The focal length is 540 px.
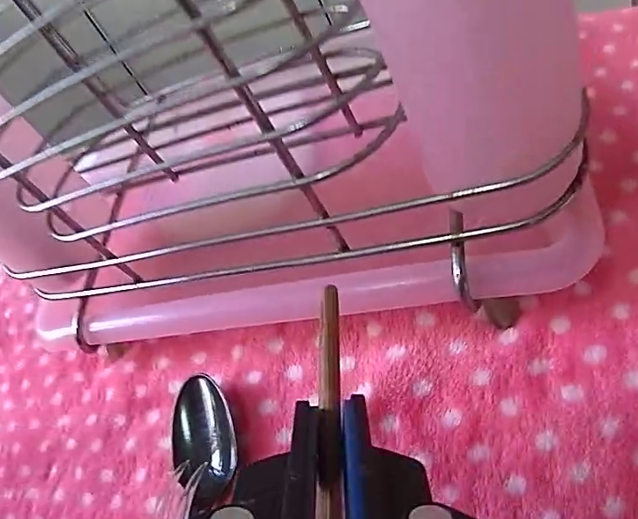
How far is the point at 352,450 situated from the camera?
0.323ft

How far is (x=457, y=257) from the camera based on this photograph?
0.561 feet

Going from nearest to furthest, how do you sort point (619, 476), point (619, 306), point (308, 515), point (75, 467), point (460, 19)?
point (308, 515) < point (460, 19) < point (619, 476) < point (619, 306) < point (75, 467)

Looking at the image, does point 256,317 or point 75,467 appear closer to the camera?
point 256,317

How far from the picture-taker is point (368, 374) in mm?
202

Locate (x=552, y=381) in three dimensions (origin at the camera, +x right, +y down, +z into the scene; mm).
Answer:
(81, 42, 172)

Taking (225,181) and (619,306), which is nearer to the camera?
(619,306)

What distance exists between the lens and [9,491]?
23.9cm

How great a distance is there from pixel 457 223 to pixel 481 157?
3.4cm

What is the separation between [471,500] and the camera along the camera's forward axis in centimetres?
16.0

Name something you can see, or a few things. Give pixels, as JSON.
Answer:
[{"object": "wooden chopstick", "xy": [327, 337]}]

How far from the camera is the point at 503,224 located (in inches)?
6.54

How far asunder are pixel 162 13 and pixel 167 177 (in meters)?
0.78

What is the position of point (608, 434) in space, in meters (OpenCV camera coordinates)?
(0.094, 0.057, 0.152)

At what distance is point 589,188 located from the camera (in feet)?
0.57

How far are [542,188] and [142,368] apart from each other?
0.645ft

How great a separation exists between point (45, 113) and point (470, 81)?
1.16 meters

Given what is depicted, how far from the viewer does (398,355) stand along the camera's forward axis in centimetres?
20.2
